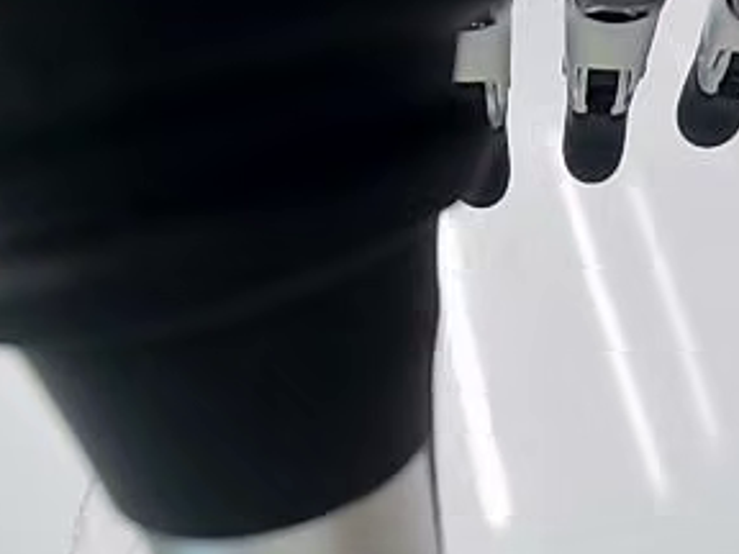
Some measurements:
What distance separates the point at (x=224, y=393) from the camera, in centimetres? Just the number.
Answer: 4.6
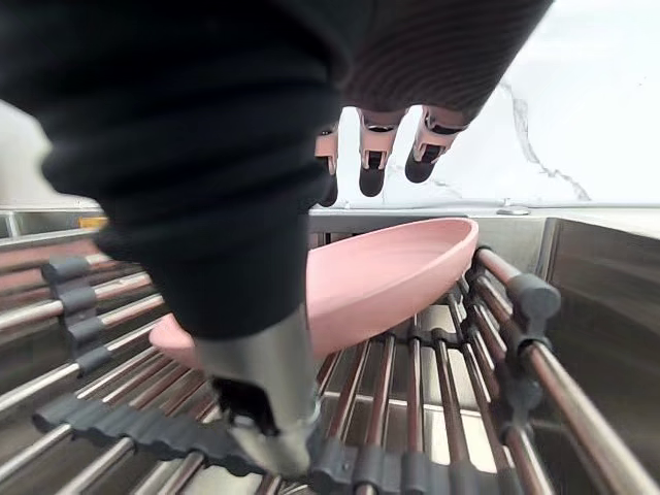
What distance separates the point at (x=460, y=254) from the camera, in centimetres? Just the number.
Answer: 12.0
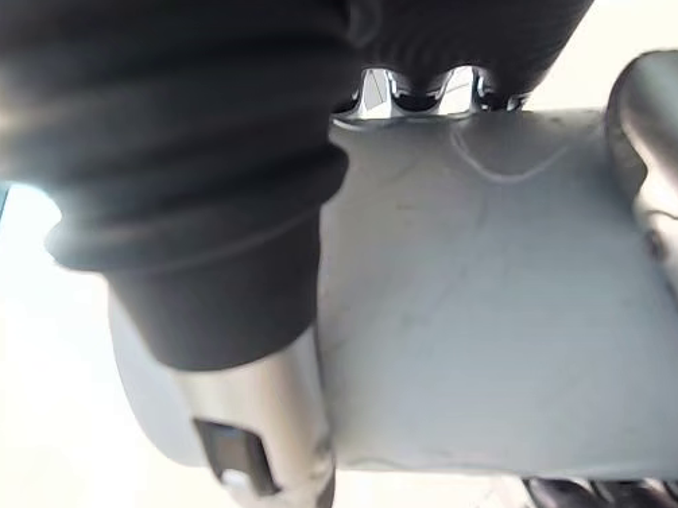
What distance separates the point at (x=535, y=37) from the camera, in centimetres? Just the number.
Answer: 7.8
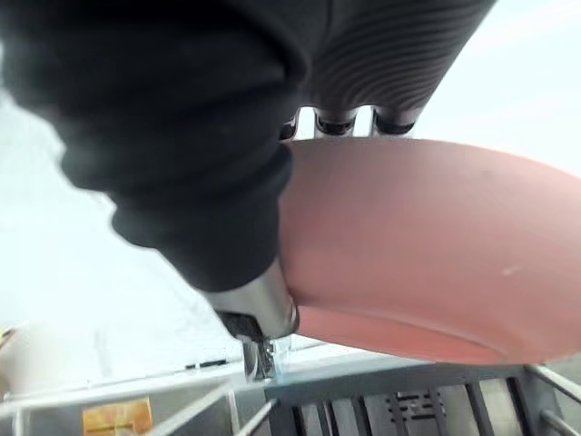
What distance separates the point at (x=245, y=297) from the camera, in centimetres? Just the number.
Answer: 8.3
